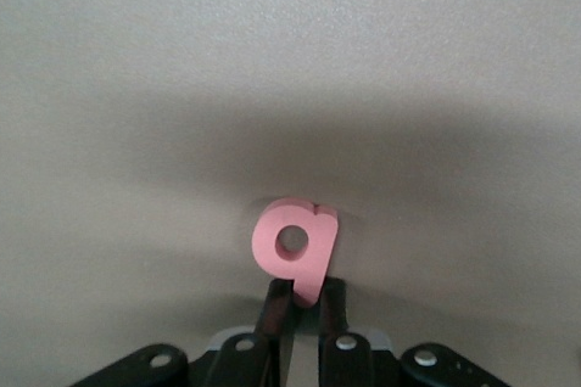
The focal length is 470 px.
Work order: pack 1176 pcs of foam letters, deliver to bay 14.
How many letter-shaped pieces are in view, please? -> There is one letter-shaped piece in view.
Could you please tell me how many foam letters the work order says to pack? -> The work order says to pack 1176 pcs of foam letters.
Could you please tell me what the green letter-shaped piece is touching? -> It's pink, not green, and touches the black gripper fingers
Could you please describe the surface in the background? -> A plain, greyish surface with soft shadows
Give the lateral move that would center the gripper on the salmon-pink bowl-and-stem letter seen at (x=294, y=246). Report lengths in mm. Leave out the unit. Use signs: + is right. -> -3
Seen from my wrist camera, is the salmon-pink bowl-and-stem letter seen at (x=294, y=246) above or below my line, and how far (mm)? Leave out the unit. Use signs: + is down. -> -25
